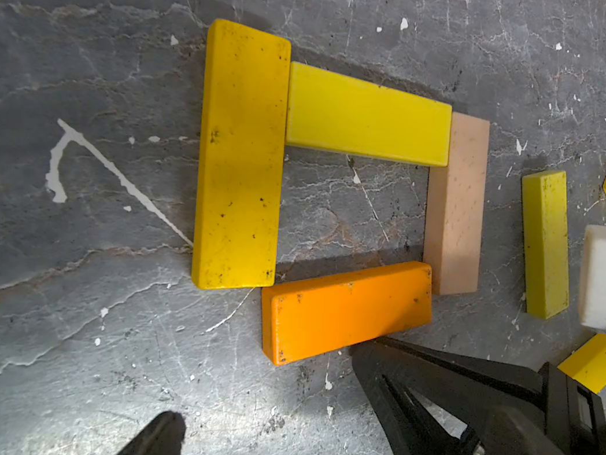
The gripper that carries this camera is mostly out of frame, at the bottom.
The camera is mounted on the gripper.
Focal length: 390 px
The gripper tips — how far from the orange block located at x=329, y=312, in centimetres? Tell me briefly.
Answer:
About 7 cm.
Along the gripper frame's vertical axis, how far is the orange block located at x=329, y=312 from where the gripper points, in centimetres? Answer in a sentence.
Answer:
It's 2 cm down.
